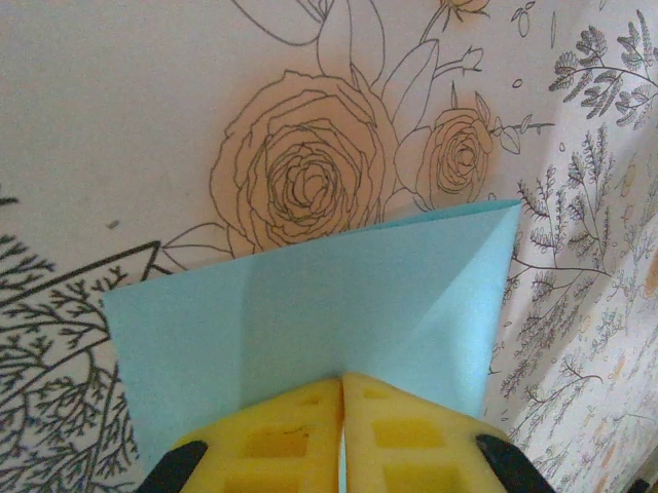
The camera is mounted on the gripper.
Q: Identify the one closer to the camera: the point at <466, 273> or the point at <327, 397>.
A: the point at <327, 397>
Q: Which is the more distant of the point at <533, 157> and the point at <563, 336>?
A: the point at <563, 336>
Q: What depth does the camera see the point at <169, 406> at, in cm?
A: 6.7 cm
Q: Estimate how far from the lens the point at <476, 262> is. Use cm.
A: 10.5 cm
Q: Camera-to-point at <329, 36> range, in cm?
A: 6.7 cm
